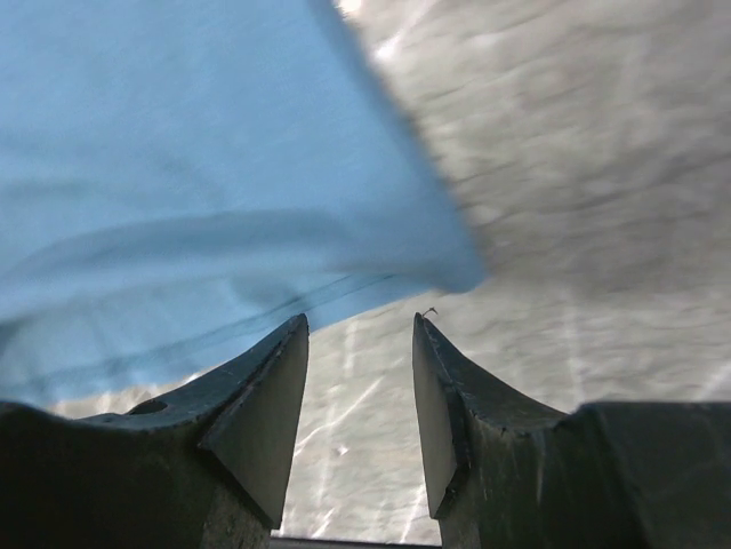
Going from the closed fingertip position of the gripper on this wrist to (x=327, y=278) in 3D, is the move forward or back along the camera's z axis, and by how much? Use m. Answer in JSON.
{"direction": "forward", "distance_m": 0.035}

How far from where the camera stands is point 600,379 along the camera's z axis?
0.181 meters

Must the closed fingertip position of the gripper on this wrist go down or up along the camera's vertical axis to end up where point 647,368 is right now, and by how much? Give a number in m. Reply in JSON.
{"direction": "down", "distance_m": 0.019}

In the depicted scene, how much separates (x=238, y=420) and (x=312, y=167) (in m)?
0.108

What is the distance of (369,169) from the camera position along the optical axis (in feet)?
0.529

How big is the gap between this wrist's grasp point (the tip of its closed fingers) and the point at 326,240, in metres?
0.044

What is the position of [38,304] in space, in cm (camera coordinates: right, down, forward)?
(-17.0, 1.6, 22.4)

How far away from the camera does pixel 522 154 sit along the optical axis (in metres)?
0.149

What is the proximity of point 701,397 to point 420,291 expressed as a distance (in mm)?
119

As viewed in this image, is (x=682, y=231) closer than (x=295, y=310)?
Yes

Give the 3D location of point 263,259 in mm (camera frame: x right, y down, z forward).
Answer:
(-46, -6, 187)

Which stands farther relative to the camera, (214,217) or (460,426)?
(214,217)

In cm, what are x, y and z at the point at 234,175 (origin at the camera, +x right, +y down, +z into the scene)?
(-5.4, -3.7, 17.2)

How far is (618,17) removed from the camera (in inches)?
5.02

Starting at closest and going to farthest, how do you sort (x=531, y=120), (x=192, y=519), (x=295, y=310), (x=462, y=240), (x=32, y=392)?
(x=192, y=519) → (x=531, y=120) → (x=462, y=240) → (x=295, y=310) → (x=32, y=392)

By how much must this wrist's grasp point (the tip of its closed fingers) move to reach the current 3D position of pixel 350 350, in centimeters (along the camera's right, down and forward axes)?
(-0.6, 1.6, 5.0)

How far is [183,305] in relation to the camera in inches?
8.11

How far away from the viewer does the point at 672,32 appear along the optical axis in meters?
0.126

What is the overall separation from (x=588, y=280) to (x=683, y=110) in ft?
0.202

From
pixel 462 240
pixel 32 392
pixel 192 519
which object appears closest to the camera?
pixel 192 519

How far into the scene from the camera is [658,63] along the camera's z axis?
0.130m

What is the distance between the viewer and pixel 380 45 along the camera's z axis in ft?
0.468

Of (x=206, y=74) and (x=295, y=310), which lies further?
(x=295, y=310)

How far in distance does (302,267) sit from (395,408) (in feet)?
0.263

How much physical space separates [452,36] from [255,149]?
0.079 meters

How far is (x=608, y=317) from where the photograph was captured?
0.552 ft

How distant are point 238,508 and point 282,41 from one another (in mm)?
137
